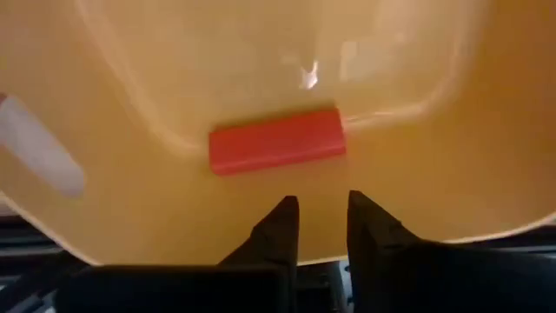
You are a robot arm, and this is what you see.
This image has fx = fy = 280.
measured distance the red block seen at column 277, row 142 to the yellow tray seen at column 435, row 174: 3 in.
object width the red block seen at column 277, row 142: 1 in.
longest extent of the red block seen at column 277, row 142: 3 in.
depth reading for the red block seen at column 277, row 142: 6 in.
